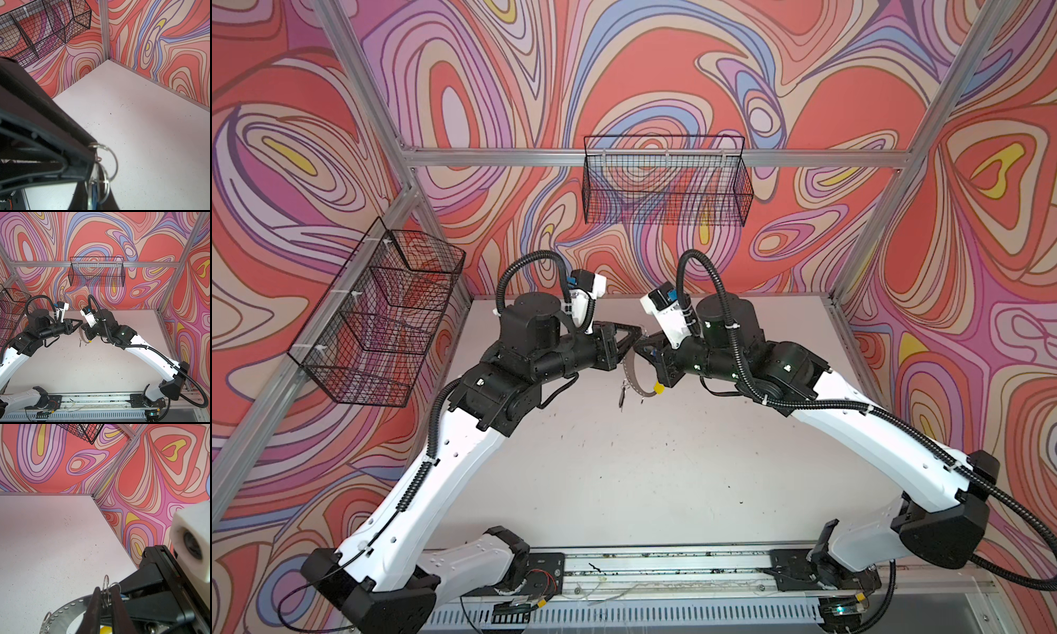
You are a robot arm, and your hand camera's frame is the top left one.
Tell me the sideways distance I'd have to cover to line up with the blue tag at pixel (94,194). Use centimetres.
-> Right by 0.3 cm
